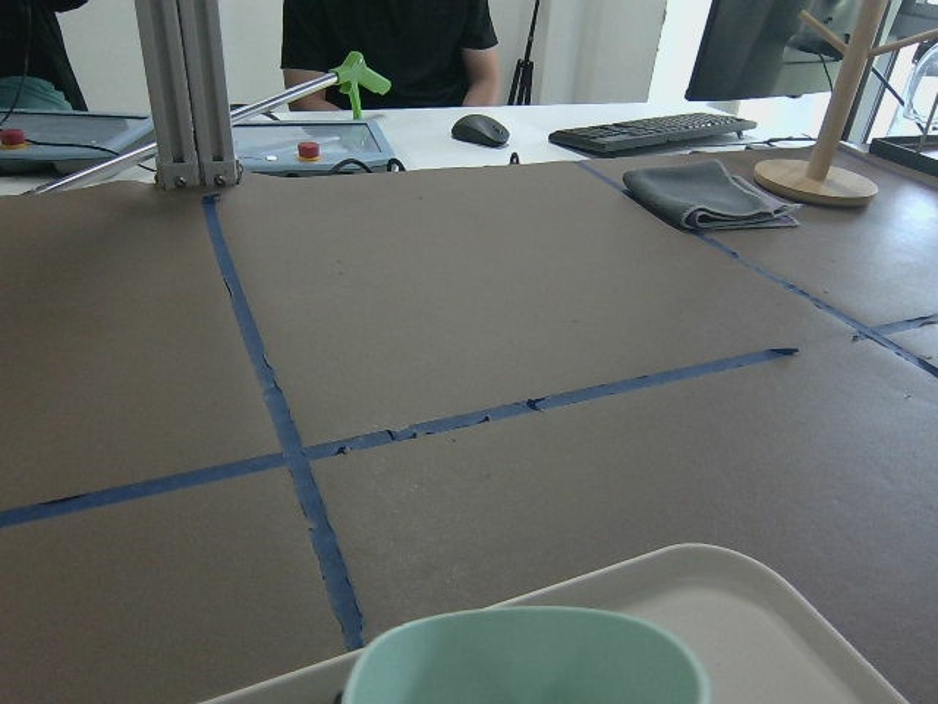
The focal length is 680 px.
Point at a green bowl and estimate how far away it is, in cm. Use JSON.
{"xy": [509, 653], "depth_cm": 18.8}
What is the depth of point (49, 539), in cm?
27.0
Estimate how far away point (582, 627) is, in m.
0.185
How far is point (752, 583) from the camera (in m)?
0.265
